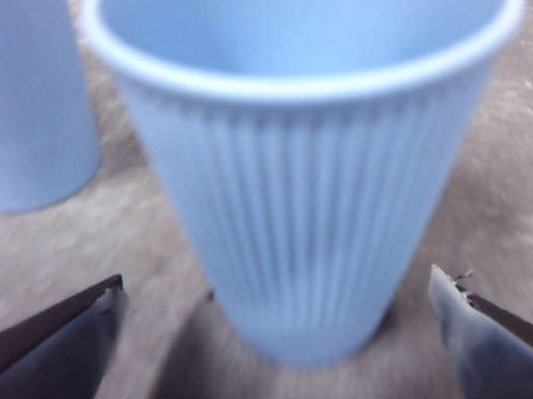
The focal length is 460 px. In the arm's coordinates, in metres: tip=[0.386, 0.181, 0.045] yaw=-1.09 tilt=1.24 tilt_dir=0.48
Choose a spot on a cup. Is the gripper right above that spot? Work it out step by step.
Cup: at (300, 94)
Spot straight below the gripper: (281, 340)
Offset right in the image ≈ 0.001 m
Offset up in the image ≈ -0.028 m (as if seen from straight overhead; perspective puts the point's pixel above the landing spot)
Image right, in the arm's axes = (cos(yaw), sin(yaw)) = (cos(-1.09), sin(-1.09)) = (0.462, -0.887)
Image up, in the arm's axes = (-sin(yaw), cos(yaw)) = (0.887, 0.462)
Move = offset right · image right + offset up · image up = 0.001 · (0.462, -0.887) + (-0.028) · (0.887, 0.462) = (-0.024, -0.014) m
New position = tip + move = (0.386, 0.181) + (-0.024, -0.014) = (0.362, 0.167) m
Distance to move = √((-0.024)² + (-0.014)²) = 0.028 m
Lined up (within 0.02 m)? 0.028 ≥ 0.02, so no
